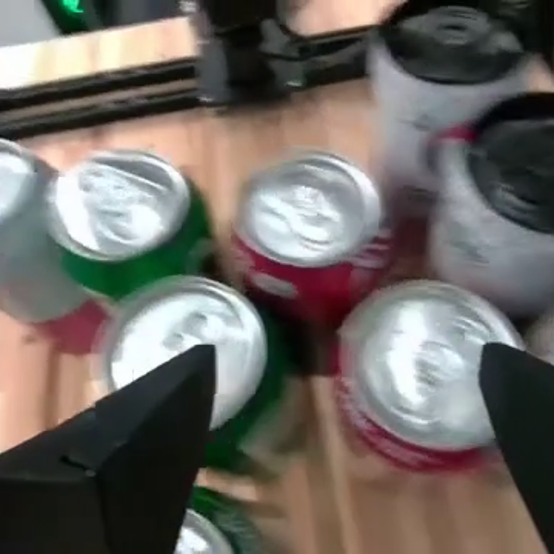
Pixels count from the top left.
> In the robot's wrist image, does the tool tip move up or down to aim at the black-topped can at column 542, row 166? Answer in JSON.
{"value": "up"}
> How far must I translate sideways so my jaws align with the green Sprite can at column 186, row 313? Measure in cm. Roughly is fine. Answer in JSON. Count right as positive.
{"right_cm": -5}
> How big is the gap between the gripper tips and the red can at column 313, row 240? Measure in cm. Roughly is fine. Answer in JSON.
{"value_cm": 8}
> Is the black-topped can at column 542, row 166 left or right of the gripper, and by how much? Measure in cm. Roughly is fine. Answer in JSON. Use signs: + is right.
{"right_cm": 6}
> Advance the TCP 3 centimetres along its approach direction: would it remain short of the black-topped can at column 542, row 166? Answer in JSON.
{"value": true}
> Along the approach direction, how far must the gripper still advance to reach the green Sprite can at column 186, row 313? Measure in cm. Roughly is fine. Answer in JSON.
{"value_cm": 6}
